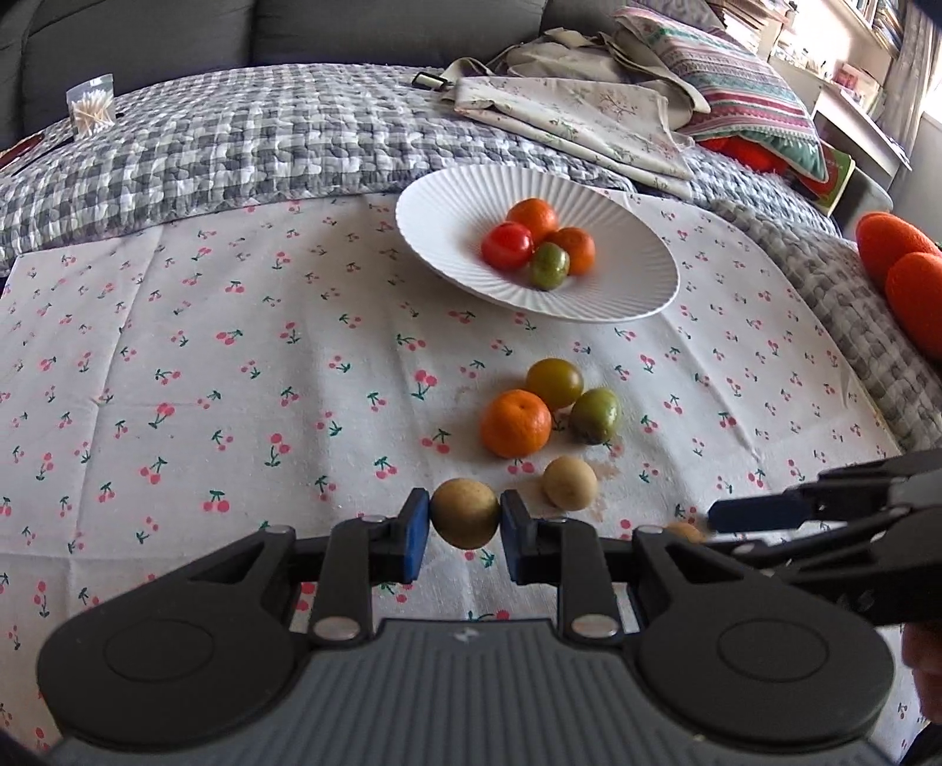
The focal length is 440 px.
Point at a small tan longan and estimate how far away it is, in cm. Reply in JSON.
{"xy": [464, 512], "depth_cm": 13.4}
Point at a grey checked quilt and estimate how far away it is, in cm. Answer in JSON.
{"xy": [235, 141], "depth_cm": 31.9}
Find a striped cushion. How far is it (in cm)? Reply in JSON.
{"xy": [742, 82], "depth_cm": 47.8}
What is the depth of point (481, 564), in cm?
18.4
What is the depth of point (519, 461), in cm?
22.2
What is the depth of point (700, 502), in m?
0.216
